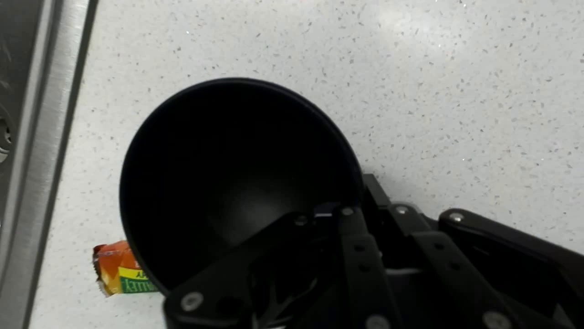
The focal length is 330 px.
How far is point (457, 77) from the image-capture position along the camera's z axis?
0.794 ft

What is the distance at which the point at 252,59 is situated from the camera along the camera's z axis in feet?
0.84

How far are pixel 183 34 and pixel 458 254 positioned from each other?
0.25 m

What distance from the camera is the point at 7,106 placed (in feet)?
0.96

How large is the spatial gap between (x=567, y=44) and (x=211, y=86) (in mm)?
243

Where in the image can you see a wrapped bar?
(121,268)

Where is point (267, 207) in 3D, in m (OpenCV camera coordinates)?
(-0.018, 0.030, 0.212)

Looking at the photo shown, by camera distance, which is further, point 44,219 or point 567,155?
point 44,219

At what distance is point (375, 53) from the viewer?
0.25 meters

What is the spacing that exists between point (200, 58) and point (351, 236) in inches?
8.32

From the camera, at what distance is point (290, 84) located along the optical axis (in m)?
0.26

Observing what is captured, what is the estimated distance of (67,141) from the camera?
28.8 cm

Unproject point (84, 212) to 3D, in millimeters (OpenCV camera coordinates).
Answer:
(-188, 46, 297)

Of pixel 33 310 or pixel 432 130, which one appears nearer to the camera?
pixel 432 130

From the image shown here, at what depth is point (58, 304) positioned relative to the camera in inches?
12.46

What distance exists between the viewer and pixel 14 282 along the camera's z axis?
1.032ft

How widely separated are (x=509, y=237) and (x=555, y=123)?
18.3 centimetres
